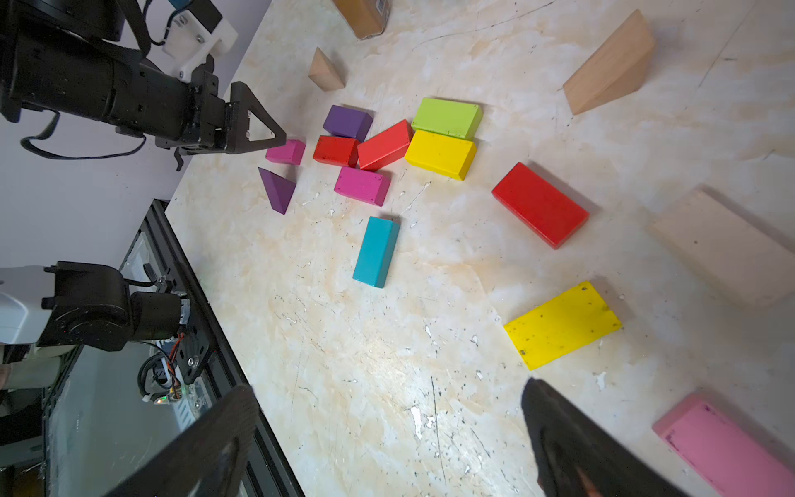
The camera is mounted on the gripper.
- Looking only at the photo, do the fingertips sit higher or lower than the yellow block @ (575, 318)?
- In the photo, the fingertips appear lower than the yellow block @ (575, 318).
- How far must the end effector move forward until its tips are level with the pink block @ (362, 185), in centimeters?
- About 22.3 cm, forward only.
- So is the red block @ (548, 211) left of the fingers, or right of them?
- Right, judging by the image.
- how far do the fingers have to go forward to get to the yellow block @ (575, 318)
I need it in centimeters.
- 7.7 cm forward.
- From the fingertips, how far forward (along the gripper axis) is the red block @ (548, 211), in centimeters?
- Roughly 12.6 cm ahead of the tips.
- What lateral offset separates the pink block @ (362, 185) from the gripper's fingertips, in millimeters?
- Estimate: 28 mm to the left.
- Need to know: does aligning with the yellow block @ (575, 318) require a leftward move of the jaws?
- No.
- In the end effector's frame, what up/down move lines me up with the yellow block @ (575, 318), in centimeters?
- Go 3.4 cm down.
